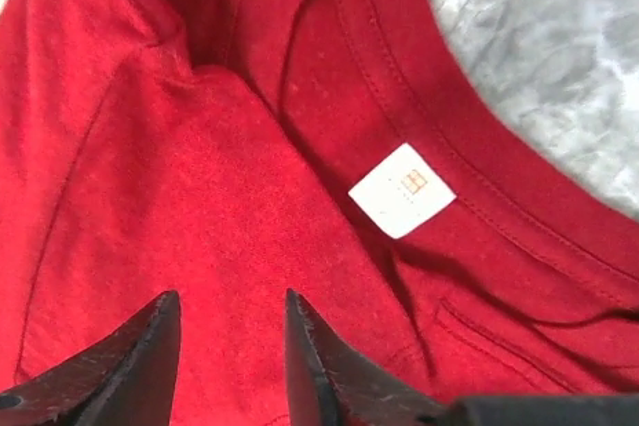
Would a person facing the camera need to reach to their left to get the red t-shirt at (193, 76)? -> no
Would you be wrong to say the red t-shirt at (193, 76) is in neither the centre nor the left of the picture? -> yes
